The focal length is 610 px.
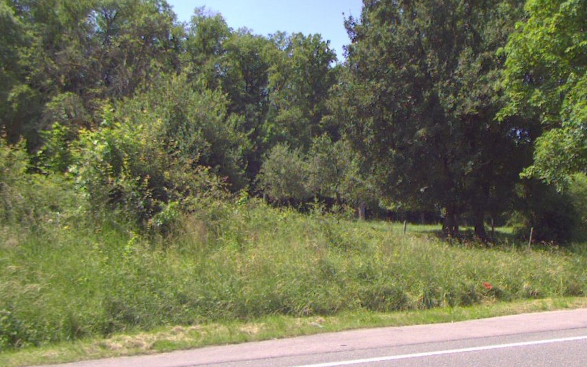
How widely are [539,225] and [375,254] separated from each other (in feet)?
100

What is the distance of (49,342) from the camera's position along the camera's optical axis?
26.6ft

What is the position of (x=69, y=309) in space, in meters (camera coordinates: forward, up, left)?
(9.88, -1.97, 3.66)

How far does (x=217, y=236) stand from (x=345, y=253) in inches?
124

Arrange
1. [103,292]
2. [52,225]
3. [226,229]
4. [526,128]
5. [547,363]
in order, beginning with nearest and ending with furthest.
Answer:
1. [547,363]
2. [103,292]
3. [52,225]
4. [226,229]
5. [526,128]

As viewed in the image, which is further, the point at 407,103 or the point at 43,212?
the point at 407,103

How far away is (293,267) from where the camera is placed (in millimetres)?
13515

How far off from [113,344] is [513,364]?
4.77m

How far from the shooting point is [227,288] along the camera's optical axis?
39.6ft

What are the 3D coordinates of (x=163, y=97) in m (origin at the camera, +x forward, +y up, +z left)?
(30.29, 3.98, 6.31)

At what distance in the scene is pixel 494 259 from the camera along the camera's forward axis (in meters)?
19.2

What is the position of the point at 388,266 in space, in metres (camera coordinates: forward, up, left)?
(15.74, -2.05, -2.44)

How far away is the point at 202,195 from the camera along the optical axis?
14867 millimetres

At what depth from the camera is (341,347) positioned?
756 cm

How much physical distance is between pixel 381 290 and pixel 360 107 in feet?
50.4

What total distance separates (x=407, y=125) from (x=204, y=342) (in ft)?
70.2

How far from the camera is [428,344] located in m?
8.11

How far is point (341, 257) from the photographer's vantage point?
1489cm

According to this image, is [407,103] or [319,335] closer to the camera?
[319,335]

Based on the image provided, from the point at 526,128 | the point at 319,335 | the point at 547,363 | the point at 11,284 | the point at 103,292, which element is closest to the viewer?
the point at 547,363

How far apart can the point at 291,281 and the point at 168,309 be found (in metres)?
3.08

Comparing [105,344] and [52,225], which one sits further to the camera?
[52,225]

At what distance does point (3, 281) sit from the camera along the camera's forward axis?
9649 mm
